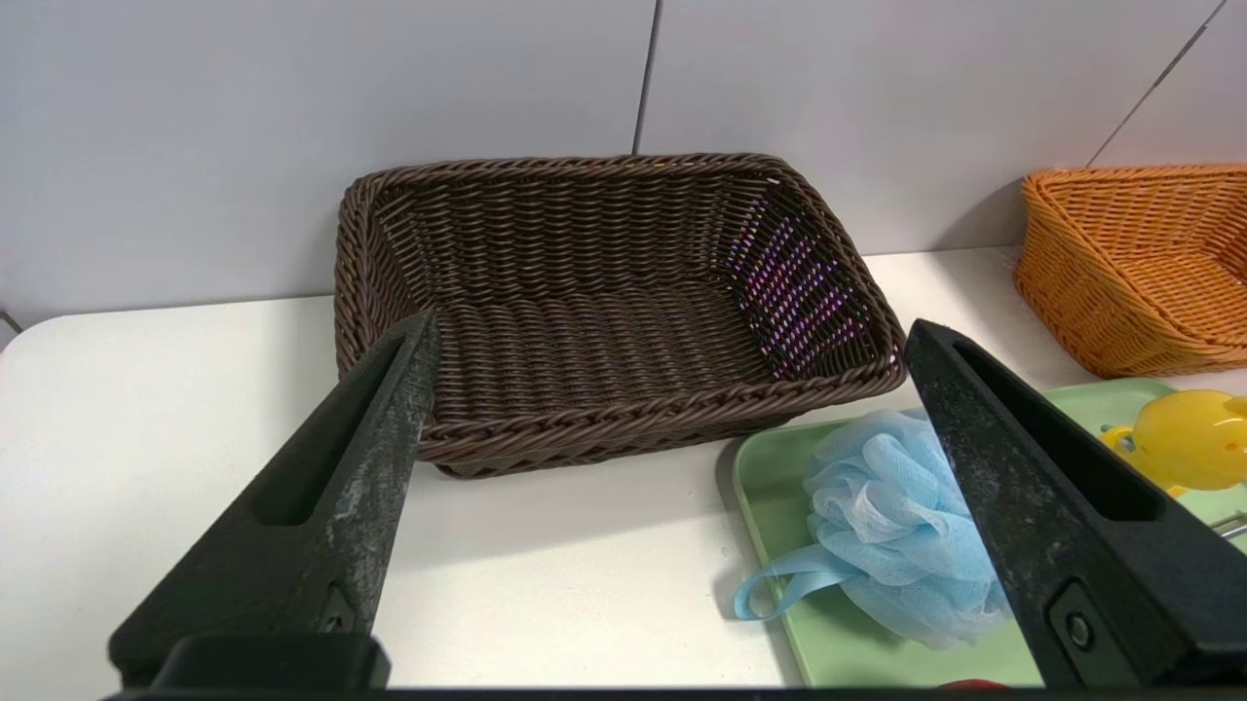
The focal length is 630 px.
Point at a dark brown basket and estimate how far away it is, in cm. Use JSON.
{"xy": [651, 293], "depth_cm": 46.9}
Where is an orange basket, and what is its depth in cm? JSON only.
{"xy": [1097, 210], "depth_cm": 54.7}
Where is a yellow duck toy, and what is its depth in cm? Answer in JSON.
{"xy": [1184, 444], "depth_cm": 32.5}
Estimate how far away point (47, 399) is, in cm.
36.8
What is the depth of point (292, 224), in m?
0.39
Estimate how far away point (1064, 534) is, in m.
0.08
